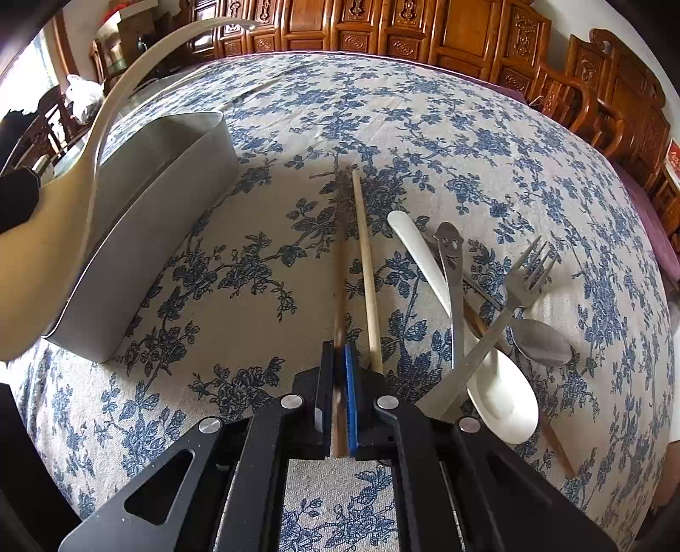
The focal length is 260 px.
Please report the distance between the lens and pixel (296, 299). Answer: Roughly 5.7 inches
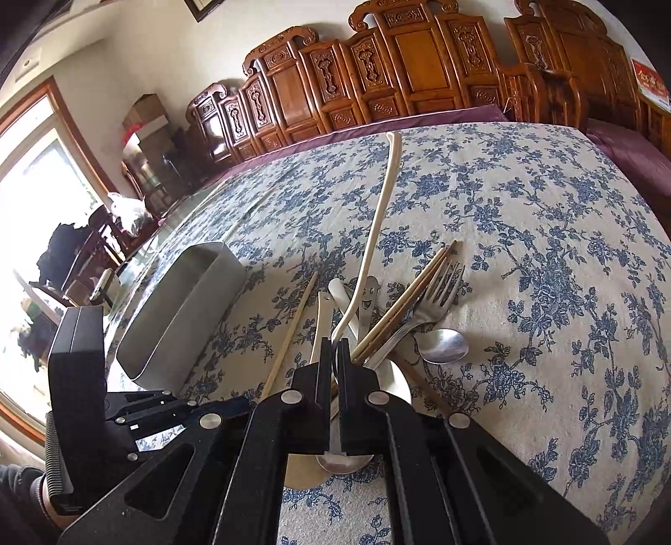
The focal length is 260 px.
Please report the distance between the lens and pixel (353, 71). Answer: Roughly 36.5 inches
